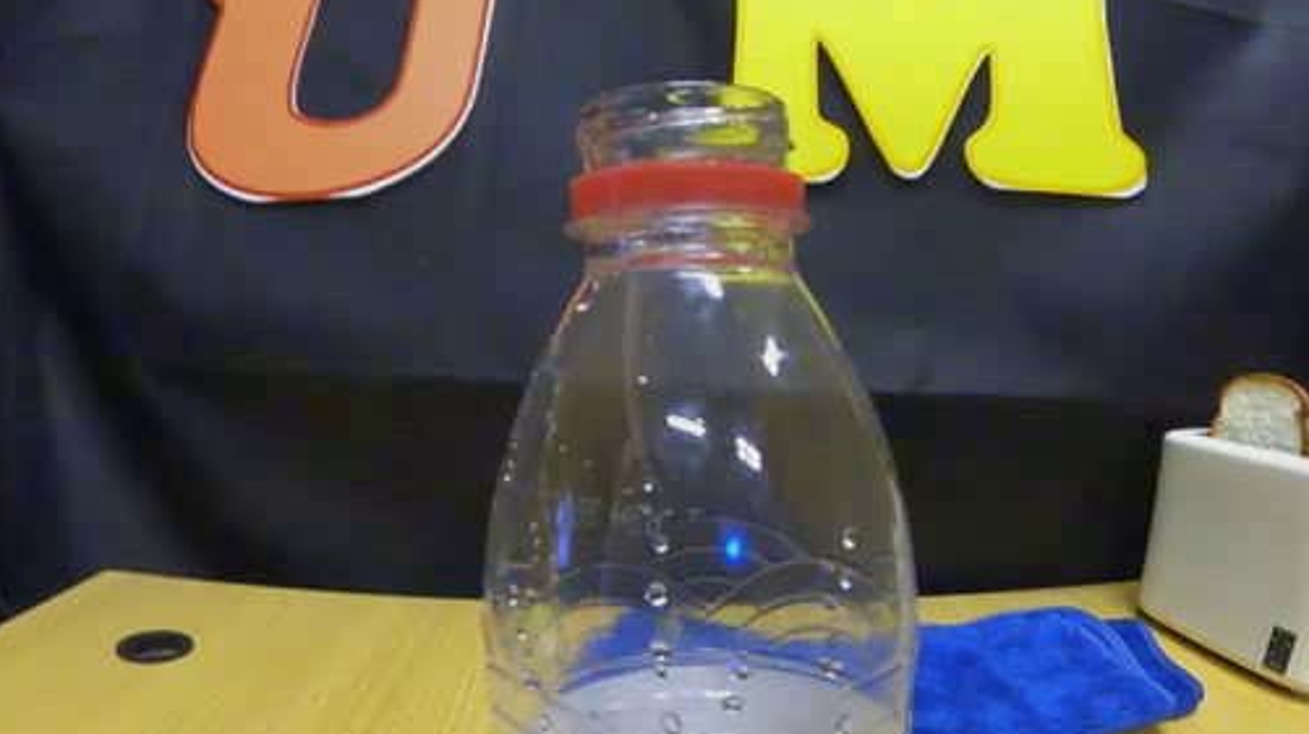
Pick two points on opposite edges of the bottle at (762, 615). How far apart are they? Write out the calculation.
Physical size ≈ 5.6 cm
Edge pixels: (487, 627), (913, 609)
Size in pixels = sqrt((913 - 487)^2 + (627 - 609)^2) = 426 px
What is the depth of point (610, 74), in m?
0.53
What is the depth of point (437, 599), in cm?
56.6
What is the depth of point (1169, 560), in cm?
50.0
